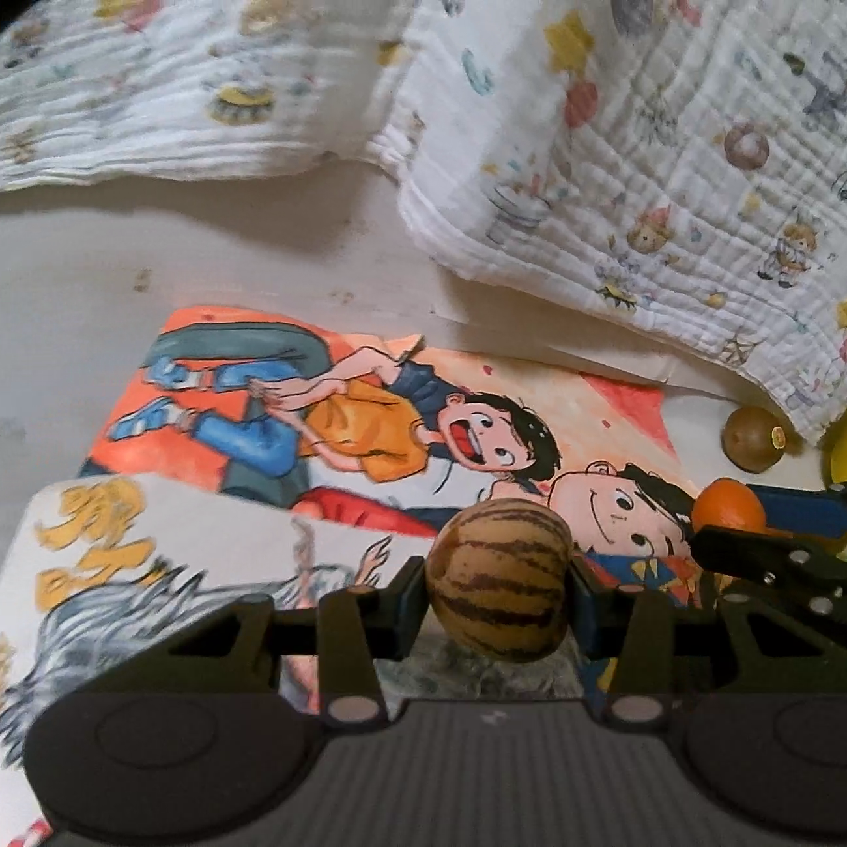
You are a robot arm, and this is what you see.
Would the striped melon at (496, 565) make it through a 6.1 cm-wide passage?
yes
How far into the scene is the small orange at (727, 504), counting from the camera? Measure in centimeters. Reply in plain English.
From the viewpoint of this photo, the small orange at (727, 504) is 18 cm away.
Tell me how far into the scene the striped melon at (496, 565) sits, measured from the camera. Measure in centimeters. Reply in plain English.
The range from the camera to the striped melon at (496, 565) is 13 cm.
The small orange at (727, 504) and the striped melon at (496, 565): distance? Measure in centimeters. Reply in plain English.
The small orange at (727, 504) and the striped melon at (496, 565) sit about 11 cm from each other.
